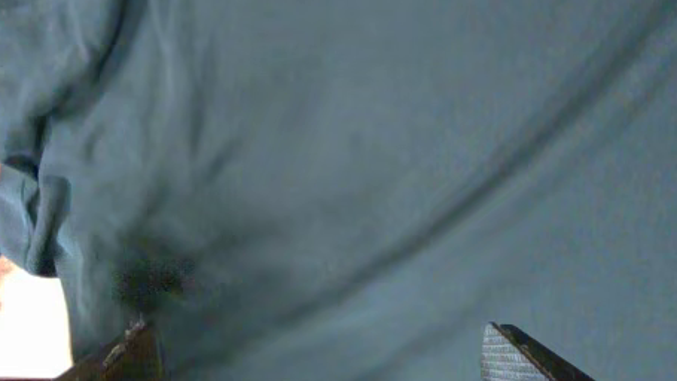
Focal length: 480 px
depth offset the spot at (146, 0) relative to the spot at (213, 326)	-6.3 centimetres
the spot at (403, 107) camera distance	24.6 centimetres
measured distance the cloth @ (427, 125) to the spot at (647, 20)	10.2 centimetres
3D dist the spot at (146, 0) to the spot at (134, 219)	16.3 centimetres
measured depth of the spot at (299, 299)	31.8 centimetres
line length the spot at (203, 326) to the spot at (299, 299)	9.9 centimetres
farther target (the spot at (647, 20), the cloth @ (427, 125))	The cloth @ (427, 125)
